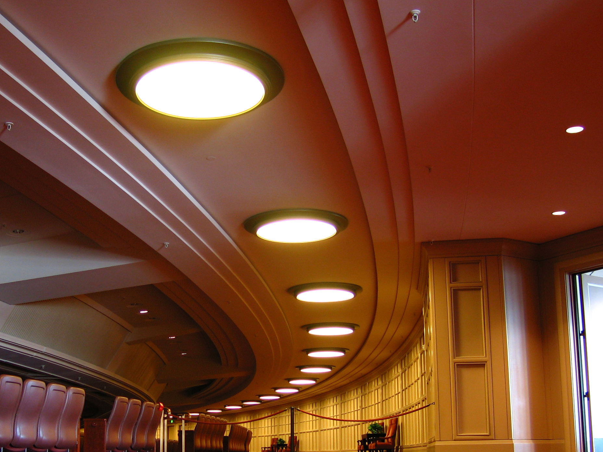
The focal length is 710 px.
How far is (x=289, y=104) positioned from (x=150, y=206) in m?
2.93

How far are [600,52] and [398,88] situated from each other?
1661 millimetres

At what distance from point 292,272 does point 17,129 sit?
24.0 ft

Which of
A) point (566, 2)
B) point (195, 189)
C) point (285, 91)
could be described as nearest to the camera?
point (566, 2)

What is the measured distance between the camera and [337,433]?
2990 cm

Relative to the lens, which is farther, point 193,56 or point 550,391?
point 550,391

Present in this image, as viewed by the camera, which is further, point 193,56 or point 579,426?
point 579,426

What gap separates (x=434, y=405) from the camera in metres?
11.7

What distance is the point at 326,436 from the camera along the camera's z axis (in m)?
31.4

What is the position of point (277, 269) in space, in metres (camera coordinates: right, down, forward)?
(-0.46, 0.82, 13.37)

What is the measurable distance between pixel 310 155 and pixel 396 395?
15262mm

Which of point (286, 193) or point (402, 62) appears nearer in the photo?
point (402, 62)

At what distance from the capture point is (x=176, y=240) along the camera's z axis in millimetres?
10462

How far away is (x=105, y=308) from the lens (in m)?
16.9

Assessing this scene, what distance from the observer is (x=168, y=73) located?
20.6ft

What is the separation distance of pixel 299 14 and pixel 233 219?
536 cm

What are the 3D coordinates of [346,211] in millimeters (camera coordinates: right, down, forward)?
(638, -206, 10349)

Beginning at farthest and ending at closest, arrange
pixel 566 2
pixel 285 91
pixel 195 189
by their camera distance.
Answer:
pixel 195 189
pixel 285 91
pixel 566 2

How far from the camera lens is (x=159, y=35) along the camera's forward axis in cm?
599

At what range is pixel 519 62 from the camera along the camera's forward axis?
6316 millimetres

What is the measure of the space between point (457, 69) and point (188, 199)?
168 inches

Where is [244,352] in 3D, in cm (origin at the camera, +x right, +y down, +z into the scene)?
(-167, 368, 2056)

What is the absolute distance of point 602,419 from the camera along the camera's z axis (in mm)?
11818
